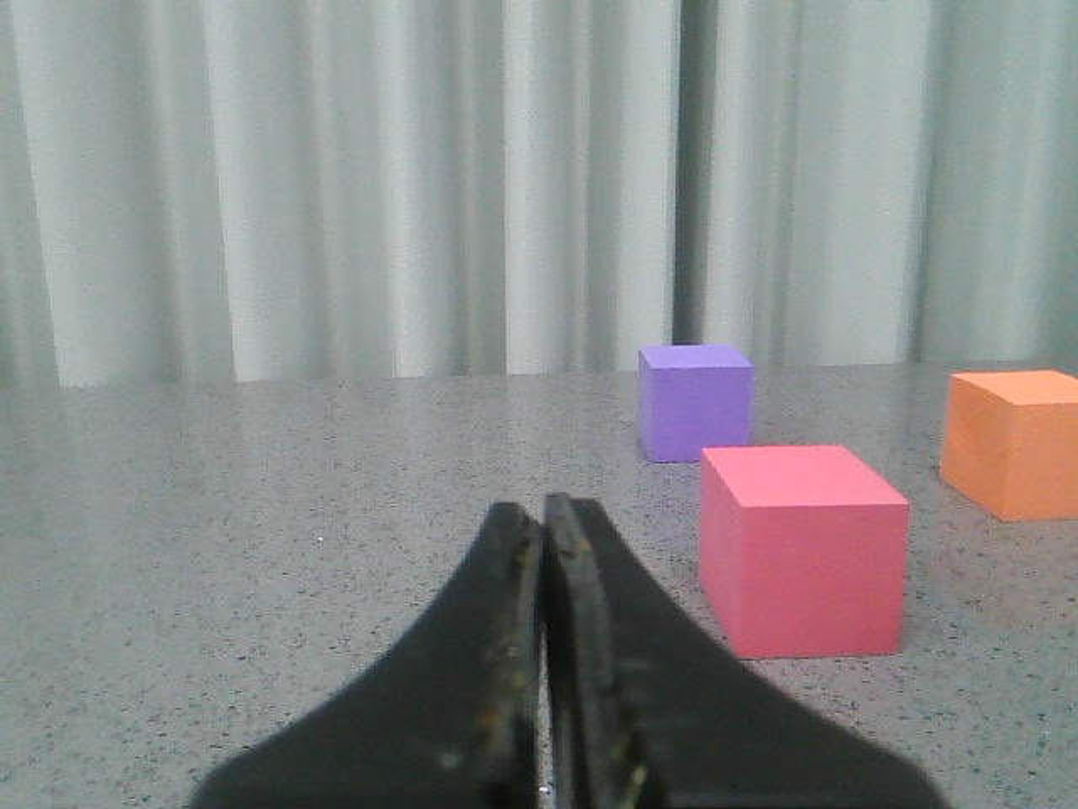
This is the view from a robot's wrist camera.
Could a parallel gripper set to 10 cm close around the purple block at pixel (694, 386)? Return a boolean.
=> True
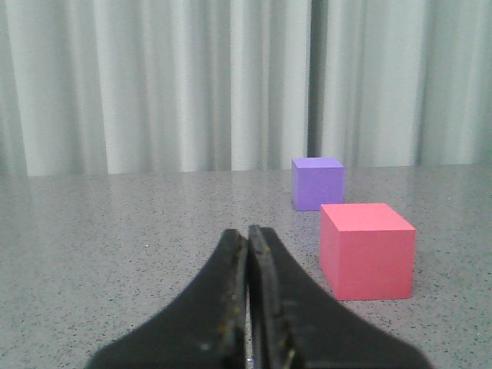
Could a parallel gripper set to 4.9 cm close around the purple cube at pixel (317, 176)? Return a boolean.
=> False
